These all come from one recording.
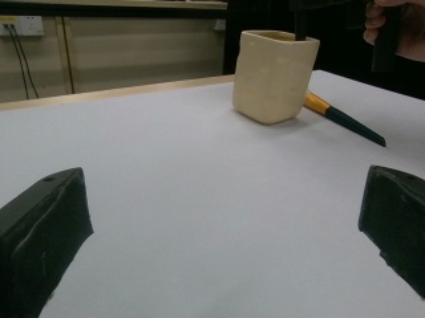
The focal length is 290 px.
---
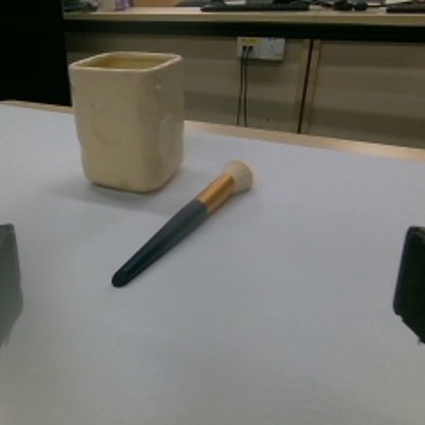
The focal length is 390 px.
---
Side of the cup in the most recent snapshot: left.
